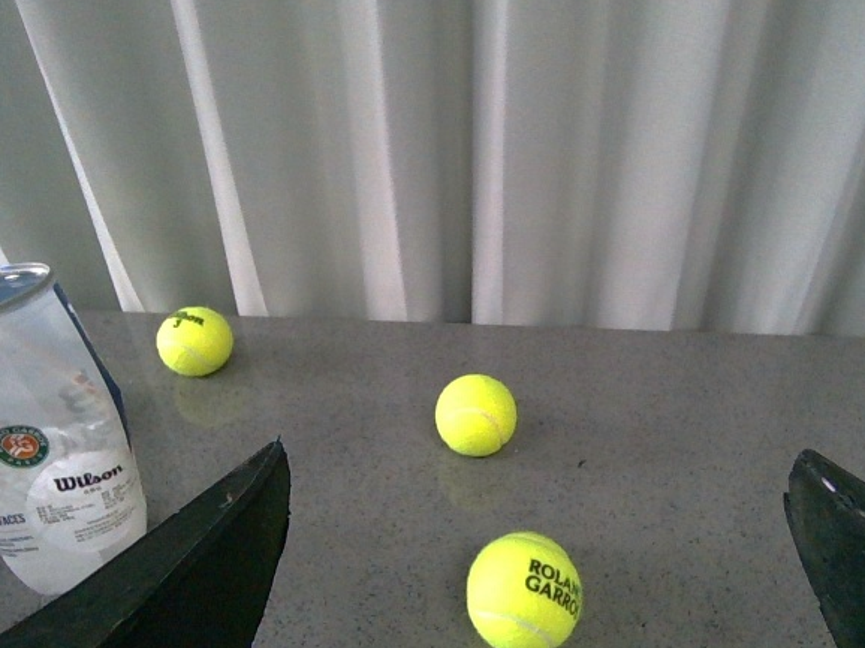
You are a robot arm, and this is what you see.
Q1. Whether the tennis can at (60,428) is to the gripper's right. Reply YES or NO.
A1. NO

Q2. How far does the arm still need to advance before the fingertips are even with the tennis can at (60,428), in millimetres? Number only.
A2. 174

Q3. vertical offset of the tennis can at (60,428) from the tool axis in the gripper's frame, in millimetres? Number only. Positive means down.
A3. 138

